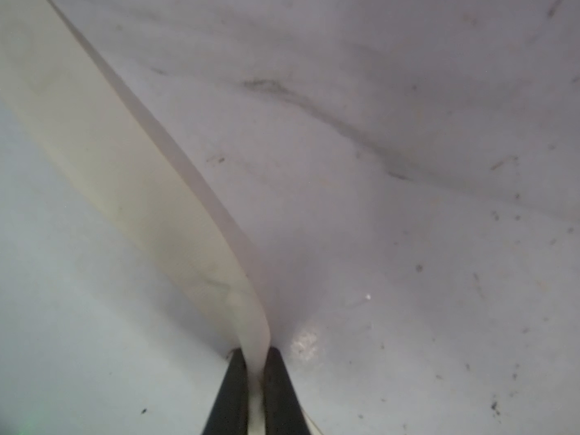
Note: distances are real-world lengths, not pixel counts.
How far apart, point to point, are the spot at pixel column 426, row 1 and the spot at pixel column 297, row 332? Answer: Straight line: 8.8 centimeters.
How far apart, point to point, are the spot at pixel column 218, row 211 and the spot at pixel column 69, row 394? Answer: About 9.0 centimeters.
Please tell me the depth of the spot at pixel column 325, row 290 as seen from the camera. Answer: Maybe 8.6 centimeters.
Distance of the spot at pixel column 390, row 119 from the lens? Answer: Estimated at 7.1 centimeters.
How far does the spot at pixel column 426, row 1 lie from the point of view of this shot? Answer: Maybe 6.3 centimeters.
Does the spot at pixel column 69, row 394 or the spot at pixel column 218, row 211 sit farther from the camera? Answer: I'd go with the spot at pixel column 69, row 394.
